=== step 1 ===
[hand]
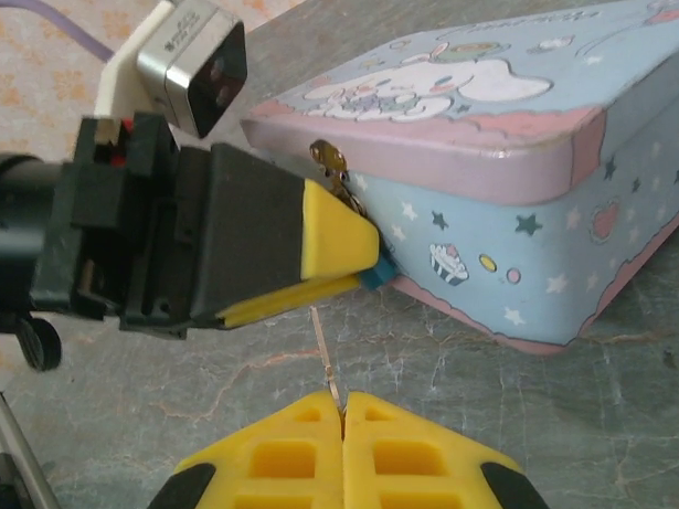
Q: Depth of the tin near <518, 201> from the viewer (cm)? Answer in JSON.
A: {"result_cm": 10.7}
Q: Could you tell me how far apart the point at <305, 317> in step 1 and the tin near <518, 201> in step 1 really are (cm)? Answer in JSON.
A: {"result_cm": 21.0}
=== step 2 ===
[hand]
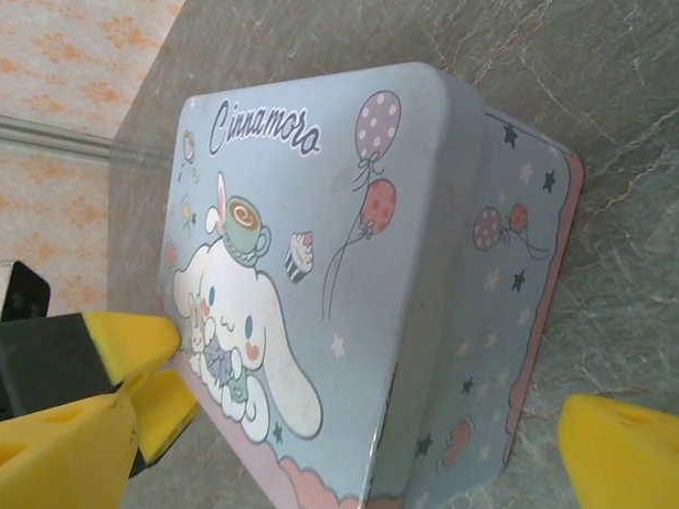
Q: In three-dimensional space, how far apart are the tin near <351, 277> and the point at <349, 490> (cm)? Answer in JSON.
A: {"result_cm": 5.2}
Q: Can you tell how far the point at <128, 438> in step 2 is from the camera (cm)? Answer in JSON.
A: {"result_cm": 9.3}
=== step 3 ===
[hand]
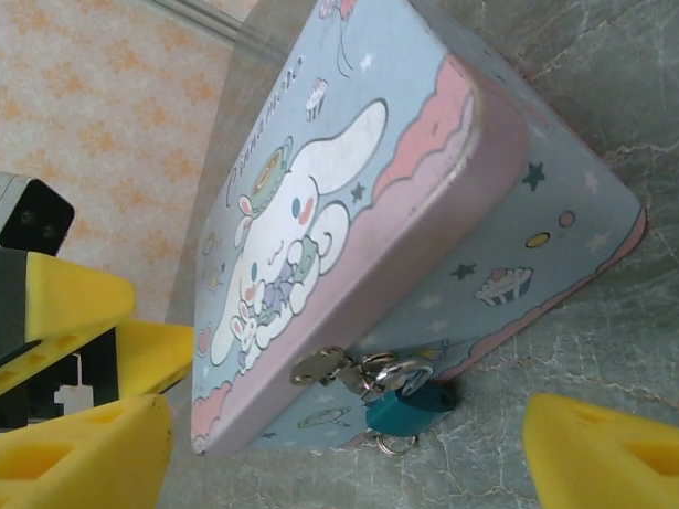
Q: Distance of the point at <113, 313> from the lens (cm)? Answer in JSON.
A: {"result_cm": 17.1}
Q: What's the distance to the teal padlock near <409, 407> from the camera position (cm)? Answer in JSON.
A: {"result_cm": 15.3}
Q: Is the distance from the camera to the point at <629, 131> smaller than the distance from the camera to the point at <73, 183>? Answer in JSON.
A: {"result": true}
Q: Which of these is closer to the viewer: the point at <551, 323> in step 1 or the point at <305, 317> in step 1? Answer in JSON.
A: {"result": "point at <551, 323> in step 1"}
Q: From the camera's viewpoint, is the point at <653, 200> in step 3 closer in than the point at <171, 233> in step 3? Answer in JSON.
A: {"result": true}
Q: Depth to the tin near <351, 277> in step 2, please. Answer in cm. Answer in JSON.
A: {"result_cm": 10.8}
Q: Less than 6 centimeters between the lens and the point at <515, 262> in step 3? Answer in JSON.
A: {"result": false}
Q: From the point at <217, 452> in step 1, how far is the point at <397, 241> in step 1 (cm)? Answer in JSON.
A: {"result_cm": 11.2}
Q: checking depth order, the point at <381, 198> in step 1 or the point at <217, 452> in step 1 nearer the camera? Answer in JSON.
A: {"result": "point at <217, 452> in step 1"}
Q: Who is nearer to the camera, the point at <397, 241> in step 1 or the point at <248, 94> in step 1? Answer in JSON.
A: {"result": "point at <397, 241> in step 1"}
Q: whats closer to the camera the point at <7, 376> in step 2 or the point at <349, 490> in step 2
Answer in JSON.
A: {"result": "point at <349, 490> in step 2"}
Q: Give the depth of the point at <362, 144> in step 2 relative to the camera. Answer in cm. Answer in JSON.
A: {"result_cm": 10.9}
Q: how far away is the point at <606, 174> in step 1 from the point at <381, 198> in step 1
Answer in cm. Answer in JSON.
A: {"result_cm": 7.1}
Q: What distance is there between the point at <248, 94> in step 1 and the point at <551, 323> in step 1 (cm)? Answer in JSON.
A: {"result_cm": 57.4}
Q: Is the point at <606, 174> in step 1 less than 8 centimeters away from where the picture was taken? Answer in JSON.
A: {"result": false}
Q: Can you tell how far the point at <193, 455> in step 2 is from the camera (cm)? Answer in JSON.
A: {"result_cm": 36.9}
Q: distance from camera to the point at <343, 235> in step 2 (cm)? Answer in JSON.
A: {"result_cm": 11.2}
